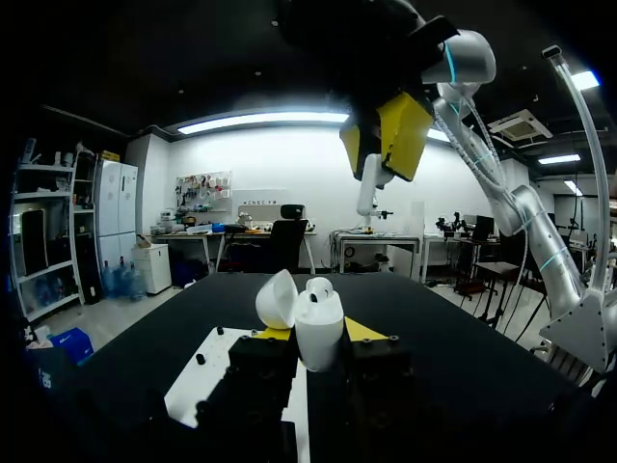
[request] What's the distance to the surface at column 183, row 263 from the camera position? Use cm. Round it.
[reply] Around 233 cm
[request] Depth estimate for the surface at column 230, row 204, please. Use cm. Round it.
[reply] Around 294 cm
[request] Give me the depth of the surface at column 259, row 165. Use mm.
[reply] Around 2953 mm
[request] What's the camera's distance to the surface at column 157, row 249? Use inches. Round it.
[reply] Around 78 in
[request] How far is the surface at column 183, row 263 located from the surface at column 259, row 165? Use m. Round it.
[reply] Around 1.88 m
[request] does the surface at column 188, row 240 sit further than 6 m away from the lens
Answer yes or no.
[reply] No
